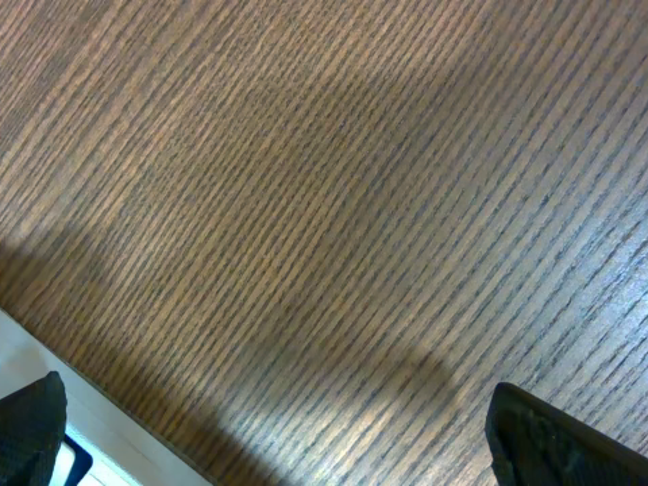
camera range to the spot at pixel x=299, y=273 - 0.11 m
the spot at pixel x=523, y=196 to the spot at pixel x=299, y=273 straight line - 0.06 m
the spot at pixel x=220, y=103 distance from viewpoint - 0.11 m
